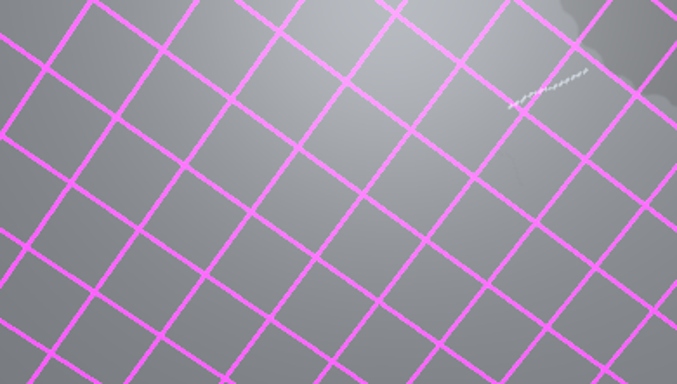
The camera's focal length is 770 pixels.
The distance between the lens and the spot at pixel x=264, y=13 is 12.4 centimetres.
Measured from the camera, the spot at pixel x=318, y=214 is 13.1 centimetres away.
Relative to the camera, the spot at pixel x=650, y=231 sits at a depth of 13.4 centimetres.
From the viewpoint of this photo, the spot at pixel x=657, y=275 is 13.5 centimetres away.
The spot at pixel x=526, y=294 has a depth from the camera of 13.5 centimetres.
